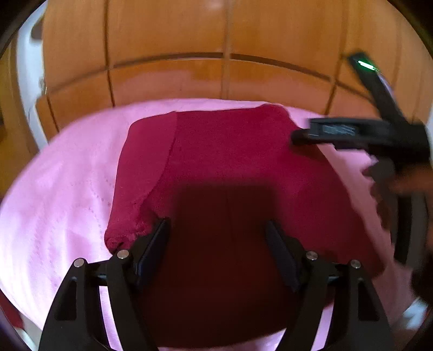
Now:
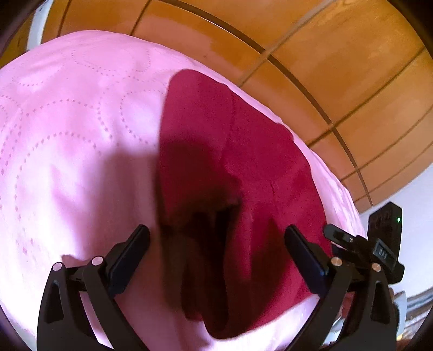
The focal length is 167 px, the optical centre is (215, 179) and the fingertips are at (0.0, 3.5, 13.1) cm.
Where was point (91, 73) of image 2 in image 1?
[83, 158]
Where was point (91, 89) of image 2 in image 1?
[85, 170]
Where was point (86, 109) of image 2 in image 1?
[83, 184]
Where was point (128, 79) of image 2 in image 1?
[109, 148]
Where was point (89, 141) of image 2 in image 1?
[86, 206]
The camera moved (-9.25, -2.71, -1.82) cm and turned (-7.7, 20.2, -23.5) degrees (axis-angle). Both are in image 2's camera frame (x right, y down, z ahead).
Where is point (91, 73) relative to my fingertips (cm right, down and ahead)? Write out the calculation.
Match in image 1: (83, 158)
Lens distortion: too large to triangulate
Depth by eye ~ 14.2 cm
Right of the camera ~ -16.7 cm
Down from the camera ~ -14.2 cm
Offset = (right, down, depth) - fingertips = (-16.7, -14.2, 14.2) - (0.0, 3.5, 13.1) = (-16.7, -17.7, 1.1) cm
Between the fingers? no
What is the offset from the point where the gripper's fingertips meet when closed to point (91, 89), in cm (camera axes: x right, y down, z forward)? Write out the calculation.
Match in image 1: (85, 170)
Lens distortion: too large to triangulate
Depth by eye ~ 13.5 cm
Right of the camera ~ -14.7 cm
Down from the camera ~ -10.7 cm
Offset = (right, down, depth) - fingertips = (-14.7, -10.7, 13.5) - (0.0, 3.5, 13.1) = (-14.7, -14.2, 0.4) cm
Between the fingers? no
